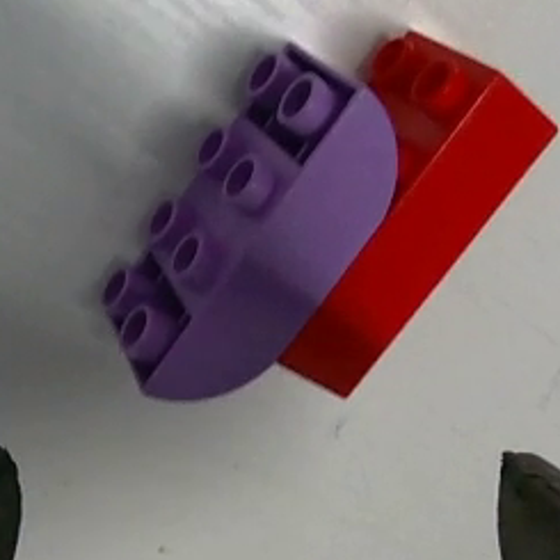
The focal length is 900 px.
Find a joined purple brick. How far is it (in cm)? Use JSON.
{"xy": [291, 188], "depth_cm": 14.5}
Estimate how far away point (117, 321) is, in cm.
17.0
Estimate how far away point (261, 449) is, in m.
0.215
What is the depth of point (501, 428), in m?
0.244
